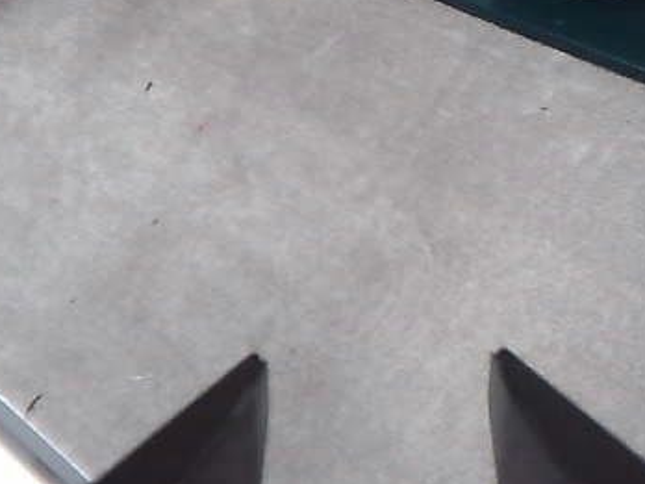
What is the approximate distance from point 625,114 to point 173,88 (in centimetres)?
21.5

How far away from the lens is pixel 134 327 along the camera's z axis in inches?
14.45

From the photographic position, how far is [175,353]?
0.35 m

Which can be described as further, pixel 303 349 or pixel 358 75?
pixel 358 75

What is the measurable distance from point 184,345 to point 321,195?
84 mm

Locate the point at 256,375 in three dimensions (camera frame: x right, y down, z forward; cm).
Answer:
(-0.9, 1.8, 11.7)

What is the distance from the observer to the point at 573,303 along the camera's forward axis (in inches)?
12.02

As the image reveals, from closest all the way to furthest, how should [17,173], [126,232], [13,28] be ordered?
[126,232], [17,173], [13,28]

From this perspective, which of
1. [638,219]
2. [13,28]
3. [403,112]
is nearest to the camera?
[638,219]

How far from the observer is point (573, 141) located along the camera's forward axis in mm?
329

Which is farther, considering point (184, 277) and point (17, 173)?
point (17, 173)

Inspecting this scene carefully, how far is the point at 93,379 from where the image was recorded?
1.196ft

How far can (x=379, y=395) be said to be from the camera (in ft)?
1.04

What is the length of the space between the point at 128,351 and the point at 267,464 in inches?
3.23

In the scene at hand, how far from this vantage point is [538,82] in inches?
13.59

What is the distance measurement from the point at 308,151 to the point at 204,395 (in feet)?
0.88

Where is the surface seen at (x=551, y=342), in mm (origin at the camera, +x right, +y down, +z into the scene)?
(83, 36, 303)

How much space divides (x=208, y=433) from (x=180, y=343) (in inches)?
10.31

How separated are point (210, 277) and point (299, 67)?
0.11m

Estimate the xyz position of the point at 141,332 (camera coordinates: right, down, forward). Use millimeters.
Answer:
(-76, 38, 365)

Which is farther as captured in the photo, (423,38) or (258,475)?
(423,38)

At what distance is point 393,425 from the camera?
31.3cm

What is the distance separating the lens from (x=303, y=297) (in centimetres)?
34.4
